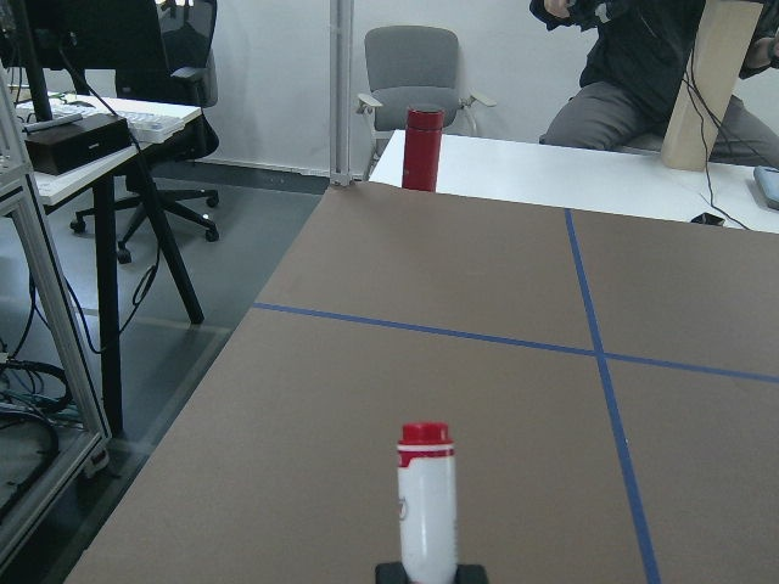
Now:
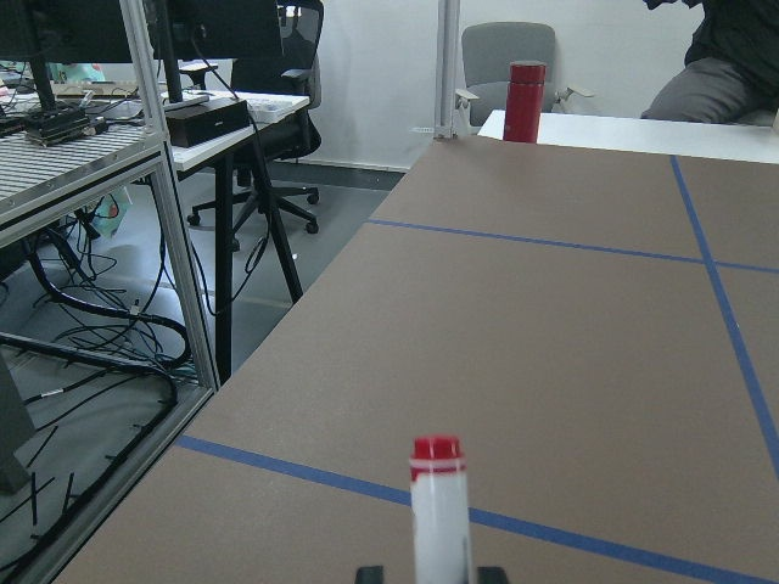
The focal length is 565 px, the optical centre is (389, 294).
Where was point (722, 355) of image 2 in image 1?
[613, 484]
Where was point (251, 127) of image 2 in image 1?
[133, 147]
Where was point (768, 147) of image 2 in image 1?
[655, 180]
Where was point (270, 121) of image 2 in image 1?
[155, 140]
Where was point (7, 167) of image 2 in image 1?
out of view
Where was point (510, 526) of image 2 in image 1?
out of view
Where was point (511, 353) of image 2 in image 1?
hidden
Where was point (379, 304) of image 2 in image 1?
[261, 432]
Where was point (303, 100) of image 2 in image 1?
[194, 111]
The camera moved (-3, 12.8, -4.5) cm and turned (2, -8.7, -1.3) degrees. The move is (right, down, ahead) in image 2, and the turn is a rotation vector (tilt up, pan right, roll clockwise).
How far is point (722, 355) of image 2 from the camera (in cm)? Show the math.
Same point in image 1: (613, 484)
Lens distortion: small
Corrected for the turn = (613, 484) rotated by (-2, 8.7, 1.3) degrees = (718, 528)
Disparity in y = 528 - 355 = 173 px
Pixels from centre = 528 - 294 = 234 px
Depth = (focal length × move down - pixels from centre × move ahead) / disparity = (565 × 12.8 - 234 × (-4.5)) / 173 = (7232 - (-1053)) / 173 = 8285 / 173 = 47.9 cm
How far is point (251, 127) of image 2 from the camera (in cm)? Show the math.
Same point in image 1: (133, 147)
Lens distortion: small
Corrected for the turn = (133, 147) rotated by (-2, 8.7, 1.3) degrees = (235, 171)
Disparity in y = 171 - 127 = 44 px
Pixels from centre = 171 - 294 = -123 px
Depth = (focal length × move down - pixels from centre × move ahead) / disparity = (565 × 12.8 - (-123) × (-4.5)) / 44 = (7232 - 553.5) / 44 = 6678.5 / 44 = 151.8 cm
